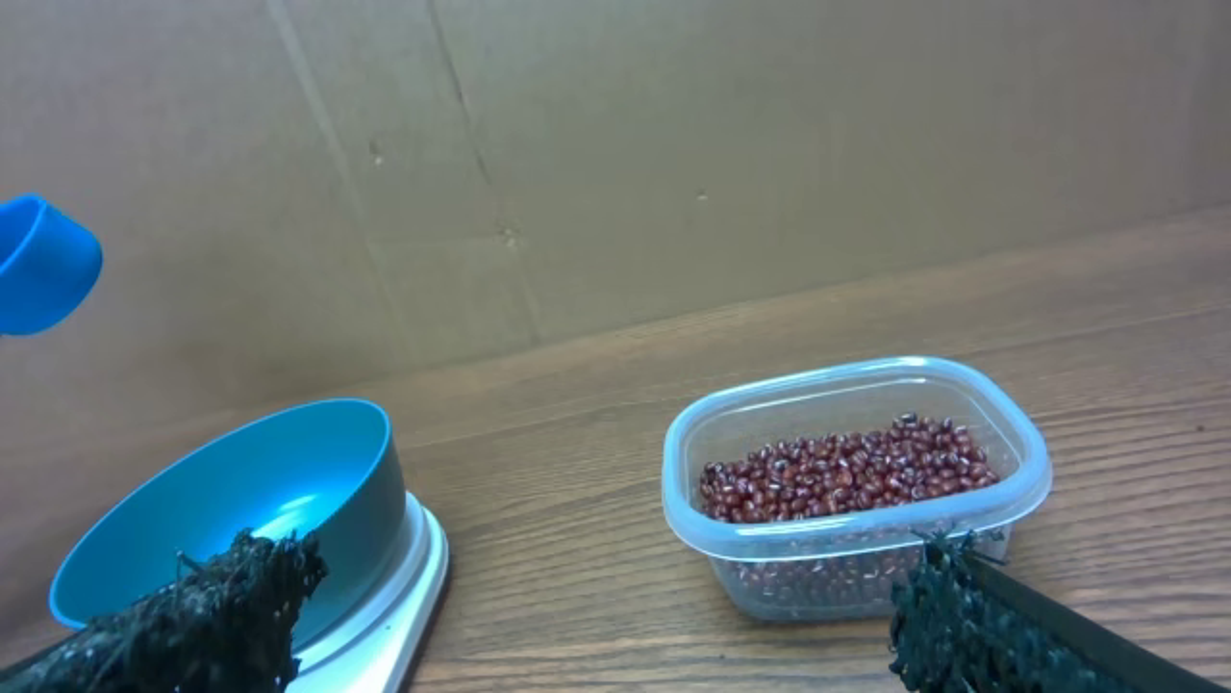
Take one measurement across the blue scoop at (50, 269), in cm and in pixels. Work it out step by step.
Physical size ≈ 7.6 cm
Edges: (50, 206), (50, 326)
Size in the image = 326 − 206 = 120 px
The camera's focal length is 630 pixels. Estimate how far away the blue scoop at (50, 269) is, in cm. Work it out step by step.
Distance = focal length × physical size / size in the image = 630 × 7.6 / 120 = 39.9 cm
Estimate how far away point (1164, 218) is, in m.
0.547
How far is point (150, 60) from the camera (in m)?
0.577
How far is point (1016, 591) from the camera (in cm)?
7.3
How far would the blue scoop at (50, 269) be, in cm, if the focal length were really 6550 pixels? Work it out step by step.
Distance = focal length × physical size / size in the image = 6550 × 7.6 / 120 = 414.8 cm
